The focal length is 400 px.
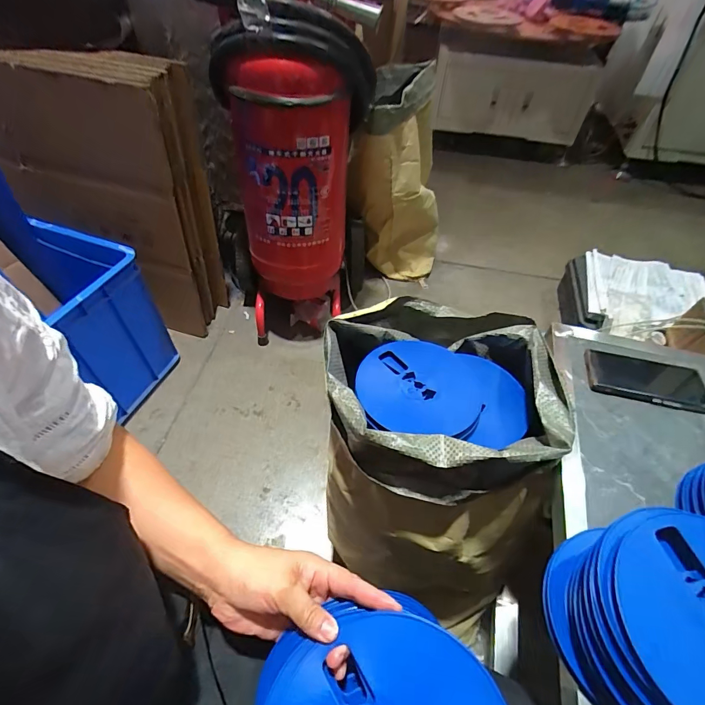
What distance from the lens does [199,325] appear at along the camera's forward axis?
1133 mm

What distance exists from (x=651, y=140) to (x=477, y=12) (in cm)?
88.3

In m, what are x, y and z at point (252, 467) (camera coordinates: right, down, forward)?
(-0.231, 0.267, 0.915)

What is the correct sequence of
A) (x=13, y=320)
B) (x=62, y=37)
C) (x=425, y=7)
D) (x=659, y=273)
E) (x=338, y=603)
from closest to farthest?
(x=13, y=320)
(x=338, y=603)
(x=62, y=37)
(x=659, y=273)
(x=425, y=7)

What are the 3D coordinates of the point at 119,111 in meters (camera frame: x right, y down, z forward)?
(-0.470, -0.485, 0.827)

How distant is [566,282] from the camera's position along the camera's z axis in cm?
120.7

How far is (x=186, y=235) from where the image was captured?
1010 millimetres

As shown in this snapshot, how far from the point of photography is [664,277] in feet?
3.730

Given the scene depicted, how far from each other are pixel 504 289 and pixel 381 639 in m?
1.181

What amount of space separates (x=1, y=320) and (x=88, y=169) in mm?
901

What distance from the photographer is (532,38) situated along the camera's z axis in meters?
1.514

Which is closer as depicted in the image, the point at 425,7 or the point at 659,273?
the point at 659,273

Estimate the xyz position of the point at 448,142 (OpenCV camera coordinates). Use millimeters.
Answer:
(436, -951, 1829)

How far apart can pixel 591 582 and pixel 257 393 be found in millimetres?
835

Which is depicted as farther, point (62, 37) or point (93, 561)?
point (62, 37)

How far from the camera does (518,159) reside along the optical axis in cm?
180.7

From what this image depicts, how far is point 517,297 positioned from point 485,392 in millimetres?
803

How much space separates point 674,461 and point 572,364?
18.3cm

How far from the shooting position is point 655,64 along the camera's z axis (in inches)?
56.45

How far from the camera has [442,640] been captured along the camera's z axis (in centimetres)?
29.8

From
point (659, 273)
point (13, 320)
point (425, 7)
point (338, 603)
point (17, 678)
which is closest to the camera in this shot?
point (17, 678)

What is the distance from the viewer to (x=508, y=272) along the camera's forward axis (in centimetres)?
136.0

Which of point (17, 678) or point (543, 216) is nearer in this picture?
point (17, 678)
